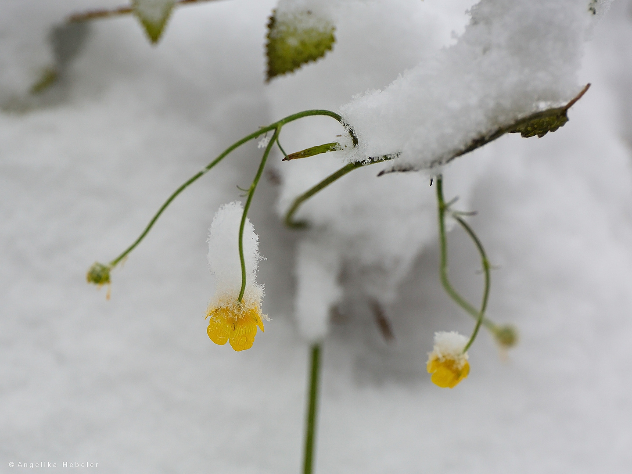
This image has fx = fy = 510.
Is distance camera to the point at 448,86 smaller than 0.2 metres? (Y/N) Y
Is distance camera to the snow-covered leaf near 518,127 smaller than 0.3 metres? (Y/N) Y
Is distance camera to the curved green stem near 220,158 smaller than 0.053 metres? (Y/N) N
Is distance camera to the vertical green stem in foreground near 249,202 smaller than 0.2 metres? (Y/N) Y
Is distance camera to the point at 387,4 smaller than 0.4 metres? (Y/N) Y
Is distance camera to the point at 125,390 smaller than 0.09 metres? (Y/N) N
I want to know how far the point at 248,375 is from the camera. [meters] 0.191 metres
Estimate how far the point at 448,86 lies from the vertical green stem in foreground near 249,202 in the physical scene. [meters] 0.054 metres
